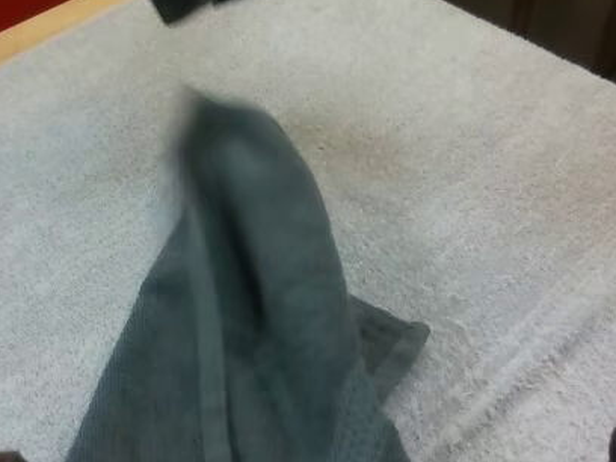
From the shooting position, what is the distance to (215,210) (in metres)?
0.57

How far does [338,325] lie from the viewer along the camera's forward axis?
498 millimetres

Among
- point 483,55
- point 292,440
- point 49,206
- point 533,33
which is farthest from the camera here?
point 533,33

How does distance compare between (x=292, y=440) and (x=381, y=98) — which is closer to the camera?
(x=292, y=440)

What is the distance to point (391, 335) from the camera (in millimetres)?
520

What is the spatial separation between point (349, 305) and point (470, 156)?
17.3 cm

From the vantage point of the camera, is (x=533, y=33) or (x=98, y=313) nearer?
(x=98, y=313)

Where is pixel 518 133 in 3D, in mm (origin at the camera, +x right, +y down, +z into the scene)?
(148, -68, 661)

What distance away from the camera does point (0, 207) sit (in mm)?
586

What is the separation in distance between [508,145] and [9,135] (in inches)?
13.59

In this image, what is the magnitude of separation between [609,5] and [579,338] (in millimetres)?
1047

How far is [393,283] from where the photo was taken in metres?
0.55

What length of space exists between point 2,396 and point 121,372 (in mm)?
64

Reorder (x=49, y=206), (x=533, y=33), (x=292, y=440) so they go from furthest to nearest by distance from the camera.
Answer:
(x=533, y=33) > (x=49, y=206) > (x=292, y=440)

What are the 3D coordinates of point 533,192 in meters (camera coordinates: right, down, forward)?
(0.148, -0.025, 0.617)

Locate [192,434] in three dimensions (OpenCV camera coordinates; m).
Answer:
(-0.059, 0.105, 0.467)

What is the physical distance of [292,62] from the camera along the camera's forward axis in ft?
2.33

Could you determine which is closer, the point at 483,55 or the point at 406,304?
the point at 406,304

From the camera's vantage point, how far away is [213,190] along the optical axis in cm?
57.9

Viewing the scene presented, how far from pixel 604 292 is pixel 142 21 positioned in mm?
413

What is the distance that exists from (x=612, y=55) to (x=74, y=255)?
114.5cm

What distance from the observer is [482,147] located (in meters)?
0.65

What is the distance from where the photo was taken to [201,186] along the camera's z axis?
0.59 m
